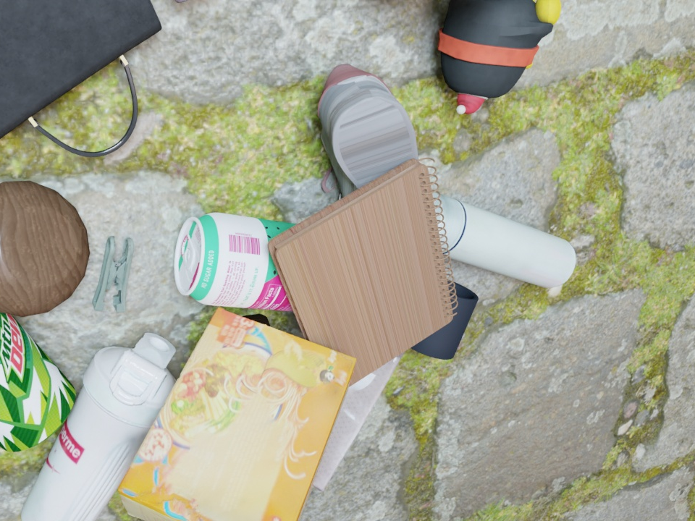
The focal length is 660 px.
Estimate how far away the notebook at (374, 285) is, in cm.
64.2
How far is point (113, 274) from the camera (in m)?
0.621
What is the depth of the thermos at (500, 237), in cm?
77.3
